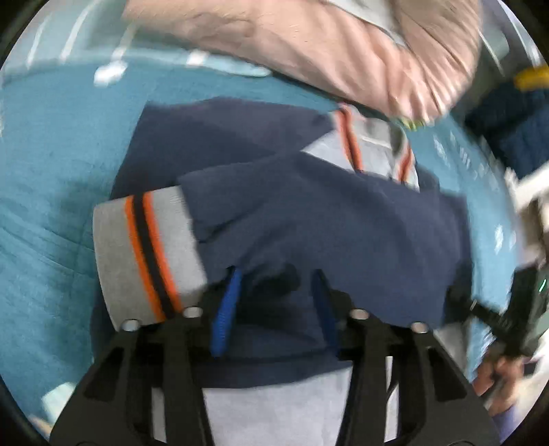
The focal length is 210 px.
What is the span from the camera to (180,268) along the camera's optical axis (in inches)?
3.82

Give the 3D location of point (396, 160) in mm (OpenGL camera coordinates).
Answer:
(136, 69, -201)

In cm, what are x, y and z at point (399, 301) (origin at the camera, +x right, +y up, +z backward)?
(10.2, -6.6, -14.3)

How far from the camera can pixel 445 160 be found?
283mm

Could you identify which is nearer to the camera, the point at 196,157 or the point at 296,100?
the point at 196,157

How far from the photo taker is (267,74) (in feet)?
0.555

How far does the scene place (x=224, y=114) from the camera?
0.139 meters

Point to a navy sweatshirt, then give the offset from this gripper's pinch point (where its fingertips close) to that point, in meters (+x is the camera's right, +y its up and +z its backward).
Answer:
(326, 223), offset (0.034, 0.033, -0.004)

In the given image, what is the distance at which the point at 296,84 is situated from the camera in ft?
0.593

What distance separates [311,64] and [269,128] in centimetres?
7.9

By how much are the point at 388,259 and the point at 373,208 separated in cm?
4.3

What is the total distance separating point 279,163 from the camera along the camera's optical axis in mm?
132

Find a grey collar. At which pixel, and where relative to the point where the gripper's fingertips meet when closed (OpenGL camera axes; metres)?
(374, 151), offset (0.101, 0.105, -0.058)

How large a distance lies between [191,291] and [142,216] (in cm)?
4.7

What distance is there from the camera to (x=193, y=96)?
0.136 m

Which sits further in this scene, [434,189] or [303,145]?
[434,189]

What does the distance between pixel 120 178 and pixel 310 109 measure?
16.5 centimetres

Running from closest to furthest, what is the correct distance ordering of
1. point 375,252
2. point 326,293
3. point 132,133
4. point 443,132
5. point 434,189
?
1. point 326,293
2. point 132,133
3. point 375,252
4. point 434,189
5. point 443,132

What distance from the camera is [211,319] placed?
0.072 meters
